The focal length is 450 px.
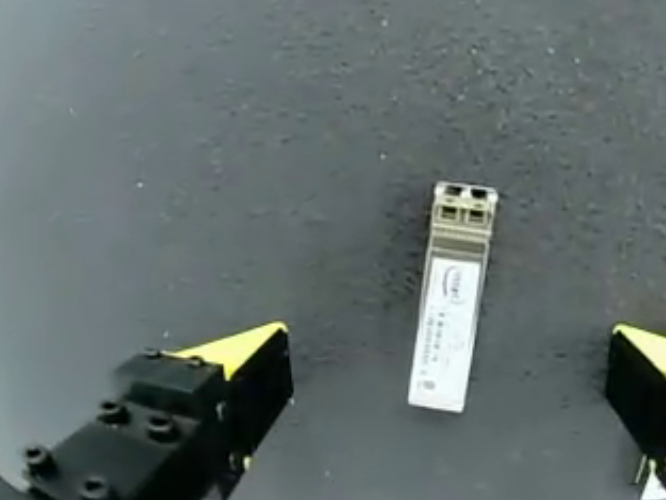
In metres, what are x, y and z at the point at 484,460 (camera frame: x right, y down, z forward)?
(0.037, 0.059, 0.107)

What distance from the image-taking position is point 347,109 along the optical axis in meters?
0.110

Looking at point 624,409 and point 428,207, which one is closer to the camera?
point 624,409

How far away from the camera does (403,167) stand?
4.21 inches

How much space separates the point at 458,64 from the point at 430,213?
0.124 ft

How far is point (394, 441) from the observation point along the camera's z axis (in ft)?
0.375

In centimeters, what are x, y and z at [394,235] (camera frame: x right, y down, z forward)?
(1.5, -0.4, 10.9)

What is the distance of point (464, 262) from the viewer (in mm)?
99

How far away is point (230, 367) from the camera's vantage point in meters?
0.092

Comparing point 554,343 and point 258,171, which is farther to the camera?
point 258,171

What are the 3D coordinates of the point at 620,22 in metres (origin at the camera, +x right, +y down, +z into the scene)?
(0.071, -0.057, 0.085)

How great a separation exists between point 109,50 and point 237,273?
0.310 feet

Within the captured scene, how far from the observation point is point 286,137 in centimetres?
11.6

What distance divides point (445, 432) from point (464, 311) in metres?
0.036

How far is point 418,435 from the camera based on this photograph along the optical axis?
112mm

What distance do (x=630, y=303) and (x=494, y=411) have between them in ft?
0.145

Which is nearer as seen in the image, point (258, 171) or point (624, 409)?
point (624, 409)

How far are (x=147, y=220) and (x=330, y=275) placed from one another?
0.206 ft

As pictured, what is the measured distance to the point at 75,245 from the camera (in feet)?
0.484

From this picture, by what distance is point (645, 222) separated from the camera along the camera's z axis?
8.9 cm

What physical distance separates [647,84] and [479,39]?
0.149 feet
